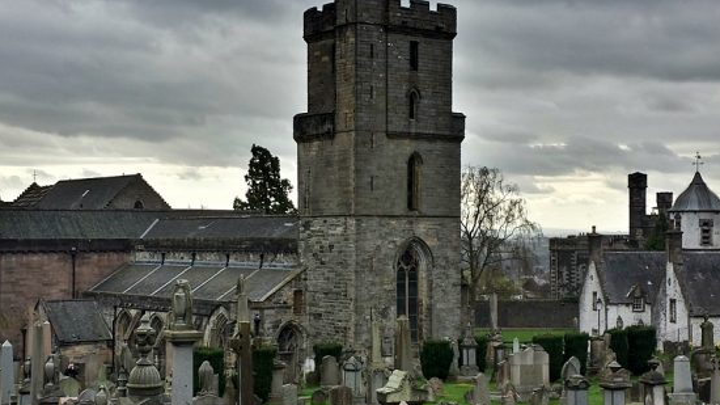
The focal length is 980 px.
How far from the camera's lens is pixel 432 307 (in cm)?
3598

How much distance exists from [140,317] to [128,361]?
8.67ft

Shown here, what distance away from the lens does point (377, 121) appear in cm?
3497

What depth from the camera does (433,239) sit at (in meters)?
36.2

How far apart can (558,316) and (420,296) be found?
2408 centimetres

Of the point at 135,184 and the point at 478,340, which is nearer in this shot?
the point at 478,340

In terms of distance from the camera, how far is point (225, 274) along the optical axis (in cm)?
3984

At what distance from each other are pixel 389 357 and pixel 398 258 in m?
5.33

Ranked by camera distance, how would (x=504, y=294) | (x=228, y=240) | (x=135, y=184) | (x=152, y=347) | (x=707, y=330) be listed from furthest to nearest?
(x=504, y=294) → (x=135, y=184) → (x=228, y=240) → (x=707, y=330) → (x=152, y=347)

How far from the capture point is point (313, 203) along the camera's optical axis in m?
35.7

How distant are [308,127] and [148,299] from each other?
33.6 feet

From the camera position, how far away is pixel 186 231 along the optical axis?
48.3m

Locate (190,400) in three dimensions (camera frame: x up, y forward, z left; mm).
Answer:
(-2464, 12115, 2115)

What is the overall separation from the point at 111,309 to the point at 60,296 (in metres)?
4.68

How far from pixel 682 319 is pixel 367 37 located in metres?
19.7

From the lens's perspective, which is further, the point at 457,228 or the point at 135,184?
the point at 135,184

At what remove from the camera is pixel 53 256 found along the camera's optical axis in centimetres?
4580

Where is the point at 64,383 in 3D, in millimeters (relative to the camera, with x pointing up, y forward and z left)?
(-3641, 19487, 5955)

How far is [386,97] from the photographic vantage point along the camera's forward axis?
3511 centimetres

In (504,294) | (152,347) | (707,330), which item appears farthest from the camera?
(504,294)

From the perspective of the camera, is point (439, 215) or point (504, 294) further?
point (504, 294)

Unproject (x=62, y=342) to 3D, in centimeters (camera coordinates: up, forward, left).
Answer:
(-556, 3840, 1183)

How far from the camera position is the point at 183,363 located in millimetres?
12093
